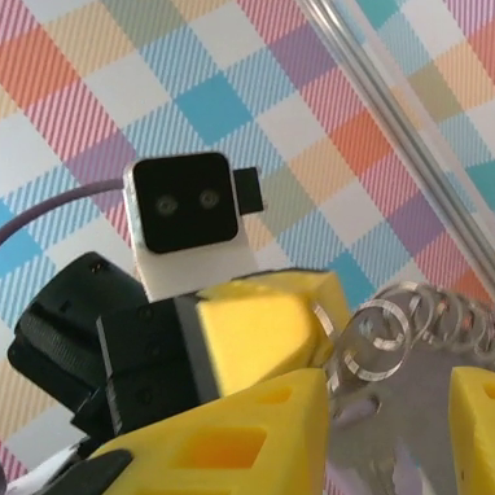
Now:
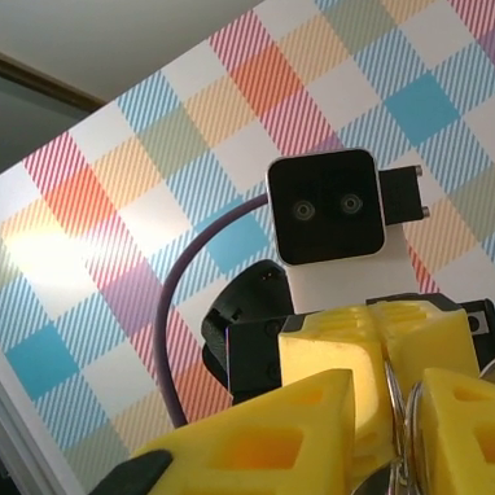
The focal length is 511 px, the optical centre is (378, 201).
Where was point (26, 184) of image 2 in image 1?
out of view
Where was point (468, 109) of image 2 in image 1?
[260, 111]
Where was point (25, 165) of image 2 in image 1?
out of view
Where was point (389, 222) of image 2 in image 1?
[241, 213]
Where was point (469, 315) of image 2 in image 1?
moved
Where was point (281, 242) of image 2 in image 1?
[145, 234]
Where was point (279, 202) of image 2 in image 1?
[142, 198]
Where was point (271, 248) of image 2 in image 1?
[44, 256]
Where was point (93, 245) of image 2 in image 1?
out of view
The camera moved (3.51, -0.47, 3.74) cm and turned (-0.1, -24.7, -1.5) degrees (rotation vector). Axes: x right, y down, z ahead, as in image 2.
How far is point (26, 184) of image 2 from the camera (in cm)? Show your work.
Match in image 1: out of view, so can't triangulate
Estimated depth ~ 79.6 cm
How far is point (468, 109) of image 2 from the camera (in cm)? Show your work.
Match in image 1: (260, 111)
Lens distortion: small
Without the rotation = (260, 111) rotated by (0.1, 24.7, 1.5) degrees = (486, 110)
Disparity in x = 486 - 468 = 18 px
Pixels from centre = 486 - 378 = 108 px
Depth = (focal length * move right - pixels from centre * move ahead) / disparity = (511 * 3.51 - 108 * 3.74) / 18 = (1793.61 - 403.92) / 18 = 1389.69 / 18 = 77.2 cm
